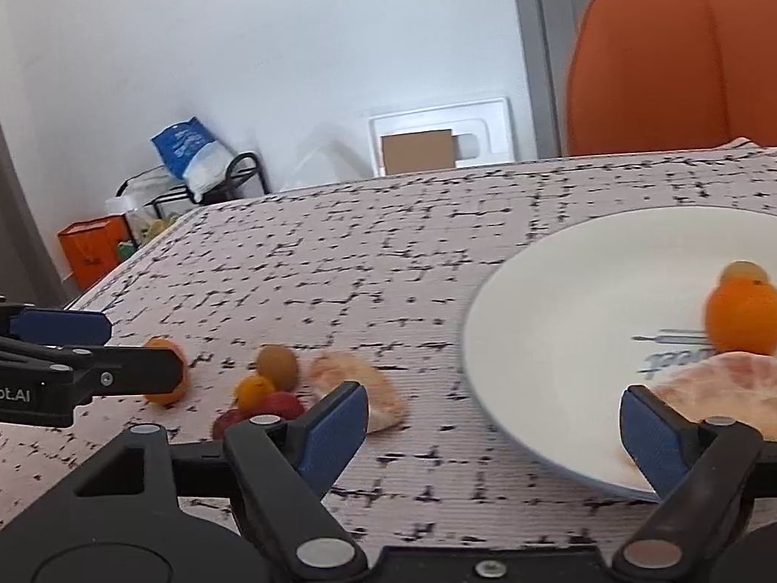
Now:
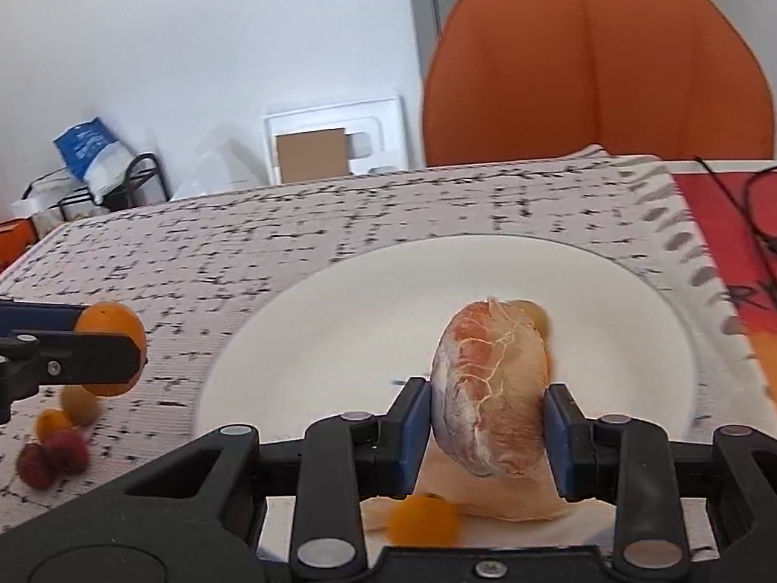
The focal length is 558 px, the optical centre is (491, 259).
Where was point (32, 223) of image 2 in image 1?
[125, 220]
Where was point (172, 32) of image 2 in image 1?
[273, 33]
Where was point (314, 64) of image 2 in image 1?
[419, 66]
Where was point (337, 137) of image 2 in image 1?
[444, 138]
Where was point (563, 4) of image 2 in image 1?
[690, 6]
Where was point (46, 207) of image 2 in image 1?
[141, 205]
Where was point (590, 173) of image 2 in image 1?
[749, 161]
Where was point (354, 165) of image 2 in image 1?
[460, 165]
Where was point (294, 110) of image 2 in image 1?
[398, 112]
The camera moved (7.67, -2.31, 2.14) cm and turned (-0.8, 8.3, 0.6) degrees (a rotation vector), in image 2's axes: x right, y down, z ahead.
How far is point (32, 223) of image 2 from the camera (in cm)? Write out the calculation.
Same point in image 1: (125, 220)
Lens distortion: too large to triangulate
Estimated depth ≈ 168.3 cm
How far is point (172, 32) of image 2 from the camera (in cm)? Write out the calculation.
Same point in image 1: (273, 33)
Lens distortion: too large to triangulate
Estimated depth ≈ 152.2 cm
